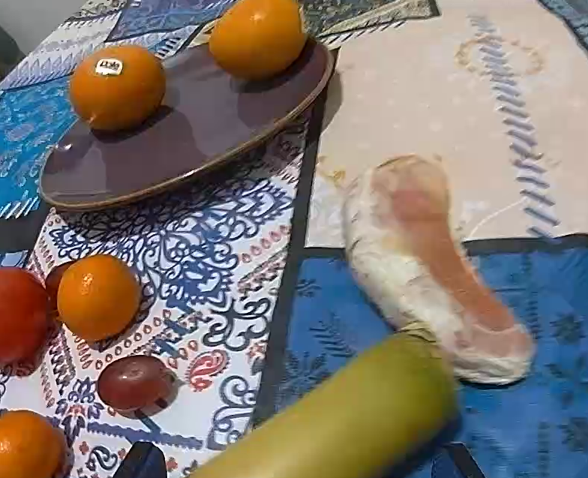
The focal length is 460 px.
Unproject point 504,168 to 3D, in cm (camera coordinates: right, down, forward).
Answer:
(9.3, -3.5, 19.3)

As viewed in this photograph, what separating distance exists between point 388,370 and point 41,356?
6.39 inches

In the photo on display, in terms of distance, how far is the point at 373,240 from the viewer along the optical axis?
6.38 inches

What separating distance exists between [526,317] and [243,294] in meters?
0.108

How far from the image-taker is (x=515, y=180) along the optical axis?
187 millimetres

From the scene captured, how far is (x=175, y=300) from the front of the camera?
0.613 ft

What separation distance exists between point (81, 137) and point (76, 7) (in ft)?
4.418

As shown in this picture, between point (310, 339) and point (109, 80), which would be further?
point (109, 80)

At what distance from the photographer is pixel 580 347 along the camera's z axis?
0.132 metres

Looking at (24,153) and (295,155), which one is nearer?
(295,155)

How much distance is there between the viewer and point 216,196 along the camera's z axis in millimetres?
221

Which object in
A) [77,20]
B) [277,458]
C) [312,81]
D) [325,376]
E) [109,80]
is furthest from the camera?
[77,20]

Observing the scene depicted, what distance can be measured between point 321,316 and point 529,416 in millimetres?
82

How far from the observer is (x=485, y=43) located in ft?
0.866

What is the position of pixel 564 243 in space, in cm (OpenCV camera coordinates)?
(10.5, -0.3, 16.0)

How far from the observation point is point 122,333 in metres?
0.184

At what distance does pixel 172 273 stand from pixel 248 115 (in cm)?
11.4

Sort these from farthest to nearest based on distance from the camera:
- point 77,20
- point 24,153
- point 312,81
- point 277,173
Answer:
point 77,20
point 24,153
point 312,81
point 277,173

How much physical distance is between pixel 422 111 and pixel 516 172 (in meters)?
0.063

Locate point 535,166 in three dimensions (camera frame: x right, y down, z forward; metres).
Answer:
(0.107, -0.038, 0.189)

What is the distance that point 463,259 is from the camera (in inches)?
6.58

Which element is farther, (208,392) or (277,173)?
(277,173)

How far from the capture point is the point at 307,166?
0.730 ft
